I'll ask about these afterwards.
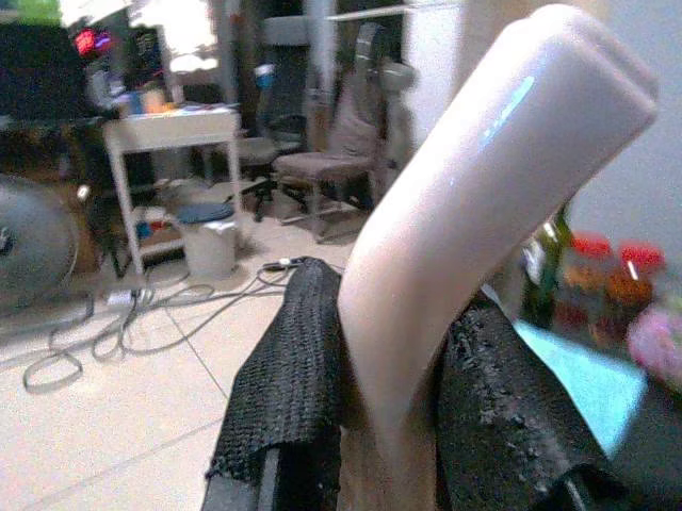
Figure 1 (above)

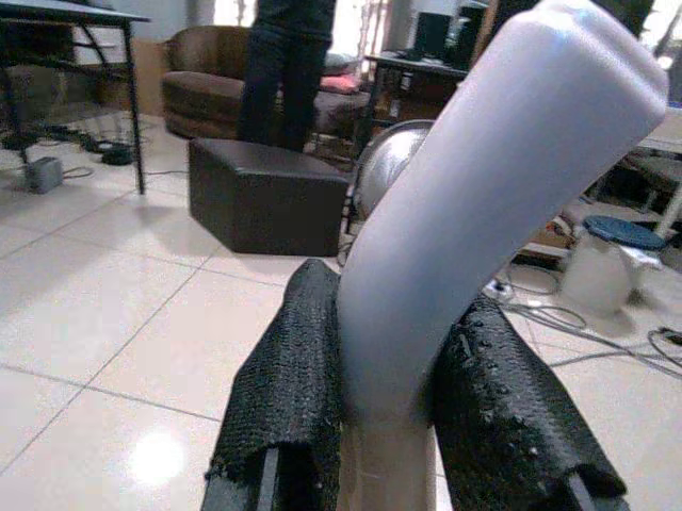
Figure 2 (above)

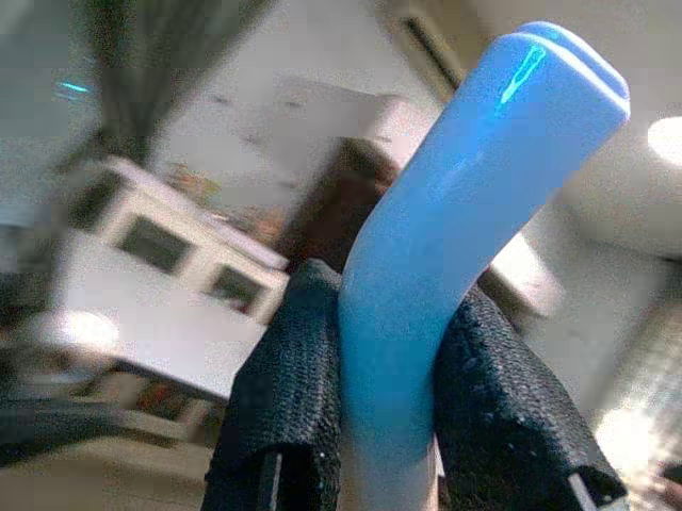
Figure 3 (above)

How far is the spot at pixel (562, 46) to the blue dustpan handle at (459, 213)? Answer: It comes to 3.1 cm.
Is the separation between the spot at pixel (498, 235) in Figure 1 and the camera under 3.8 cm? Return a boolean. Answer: False
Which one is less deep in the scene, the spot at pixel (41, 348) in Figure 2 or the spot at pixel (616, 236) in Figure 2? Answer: It looks like the spot at pixel (41, 348) in Figure 2 is nearer.
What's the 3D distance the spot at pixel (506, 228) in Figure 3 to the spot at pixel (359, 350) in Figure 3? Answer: It comes to 3.2 cm.
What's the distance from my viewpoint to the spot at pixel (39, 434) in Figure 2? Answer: About 74.5 cm from the camera.
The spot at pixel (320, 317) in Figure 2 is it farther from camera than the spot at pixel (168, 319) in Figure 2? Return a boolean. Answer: False
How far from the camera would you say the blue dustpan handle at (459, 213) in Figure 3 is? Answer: 6.8 cm from the camera.
